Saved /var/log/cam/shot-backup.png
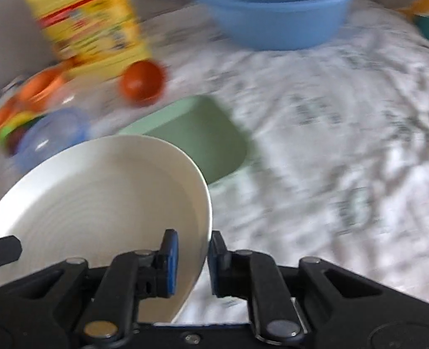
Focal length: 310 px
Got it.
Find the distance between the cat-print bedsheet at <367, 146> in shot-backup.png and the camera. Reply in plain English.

0.278m from the camera.

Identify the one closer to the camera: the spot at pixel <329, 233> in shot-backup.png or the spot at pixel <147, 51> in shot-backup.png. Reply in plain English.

The spot at pixel <329, 233> in shot-backup.png is closer to the camera.

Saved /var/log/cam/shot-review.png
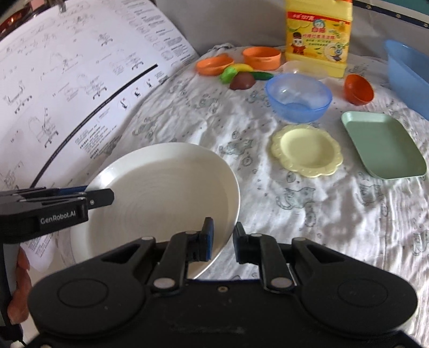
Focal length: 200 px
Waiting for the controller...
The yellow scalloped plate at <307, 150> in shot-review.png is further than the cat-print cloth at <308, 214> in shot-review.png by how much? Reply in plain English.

Depth difference is 0.053m.

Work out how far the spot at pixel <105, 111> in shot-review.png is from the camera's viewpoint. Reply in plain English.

Approximately 0.370m.

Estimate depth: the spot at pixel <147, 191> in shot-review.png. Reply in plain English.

That's 0.198m.

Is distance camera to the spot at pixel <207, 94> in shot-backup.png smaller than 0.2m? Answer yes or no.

no

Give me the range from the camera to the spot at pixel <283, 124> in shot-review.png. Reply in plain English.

Looks like 0.286m.

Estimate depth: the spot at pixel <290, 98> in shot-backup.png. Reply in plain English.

It's roughly 0.350m from the lens.

